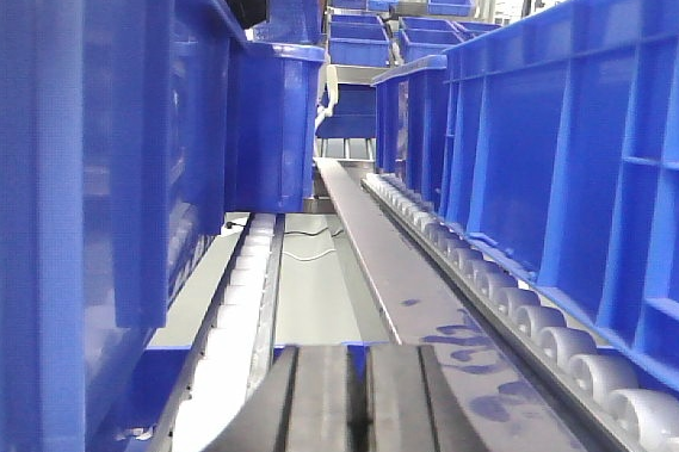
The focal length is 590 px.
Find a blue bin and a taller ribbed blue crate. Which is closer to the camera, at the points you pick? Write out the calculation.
Blue bin: at (273, 76), depth ≈ 58.8 cm
Taller ribbed blue crate: at (594, 152), depth ≈ 28.9 cm
Comparison: 28.9 < 58.8
Closer: taller ribbed blue crate
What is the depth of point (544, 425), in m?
0.23
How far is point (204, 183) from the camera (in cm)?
41.7
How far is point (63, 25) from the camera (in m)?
0.15
